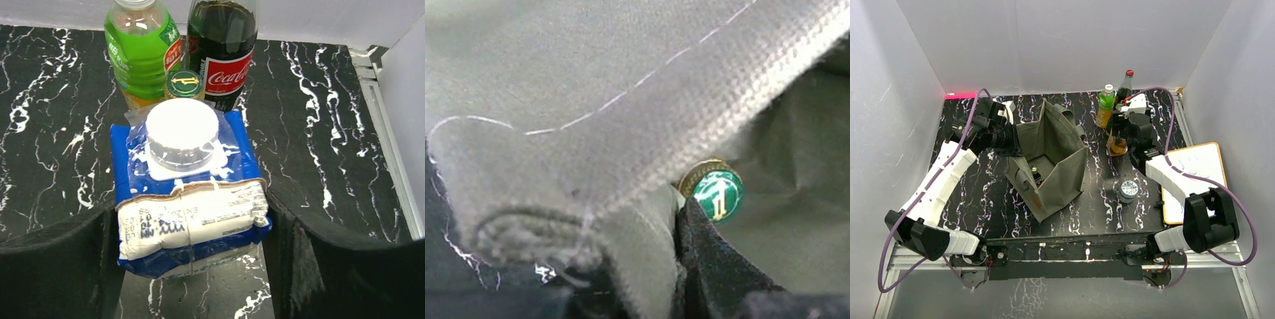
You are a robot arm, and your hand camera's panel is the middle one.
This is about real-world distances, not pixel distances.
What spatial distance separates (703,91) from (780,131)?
31.6cm

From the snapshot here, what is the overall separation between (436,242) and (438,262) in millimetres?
17

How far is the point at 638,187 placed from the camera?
0.06 m

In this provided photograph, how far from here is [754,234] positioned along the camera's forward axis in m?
0.32

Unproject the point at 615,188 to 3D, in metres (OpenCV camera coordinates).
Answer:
(-0.003, 0.004, 0.064)

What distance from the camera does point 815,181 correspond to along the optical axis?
0.32 m

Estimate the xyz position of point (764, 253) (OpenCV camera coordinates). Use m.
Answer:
(0.078, 0.057, 0.302)

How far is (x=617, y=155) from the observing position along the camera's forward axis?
6.8 cm

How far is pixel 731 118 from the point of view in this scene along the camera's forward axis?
0.213ft

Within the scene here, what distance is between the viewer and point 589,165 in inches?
2.68

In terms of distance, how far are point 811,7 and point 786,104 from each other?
315mm

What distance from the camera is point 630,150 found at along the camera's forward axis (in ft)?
0.22

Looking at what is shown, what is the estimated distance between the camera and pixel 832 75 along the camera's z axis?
339mm

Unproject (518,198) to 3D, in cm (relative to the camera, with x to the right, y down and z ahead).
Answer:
(-1.4, 0.5, 6.2)

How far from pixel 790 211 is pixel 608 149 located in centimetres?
27.6

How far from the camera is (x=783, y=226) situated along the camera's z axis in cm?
31.2

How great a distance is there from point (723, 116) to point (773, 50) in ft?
0.04
